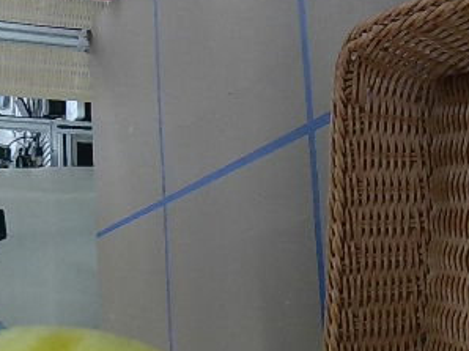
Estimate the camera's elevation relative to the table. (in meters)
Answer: 0.334
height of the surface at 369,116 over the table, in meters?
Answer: 0.048
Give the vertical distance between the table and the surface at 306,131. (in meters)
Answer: 0.000
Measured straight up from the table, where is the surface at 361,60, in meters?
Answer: 0.058
